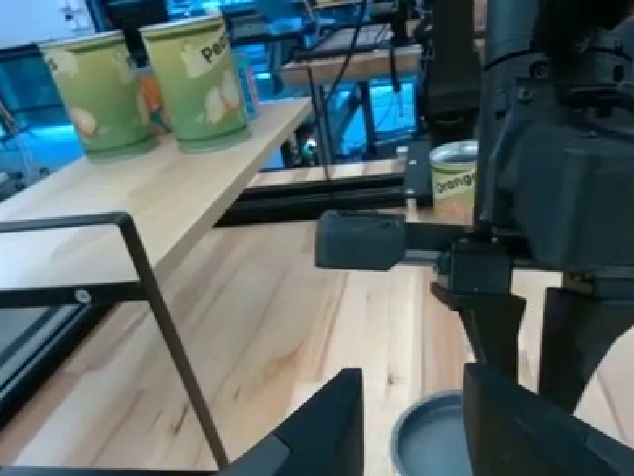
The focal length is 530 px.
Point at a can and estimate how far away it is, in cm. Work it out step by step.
Position in the image: (89, 62)
Edges: (67, 107), (137, 83)
Apparent size = sqrt((137 - 67)^2 + (107 - 83)^2) = 74 px
Real size: about 6.2 cm
Distance from the camera = focal length * real size / apparent size = 530 * 6.2 / 74 = 44.4 cm
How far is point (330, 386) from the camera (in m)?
0.094
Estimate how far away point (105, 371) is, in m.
0.448
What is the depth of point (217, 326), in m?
0.486
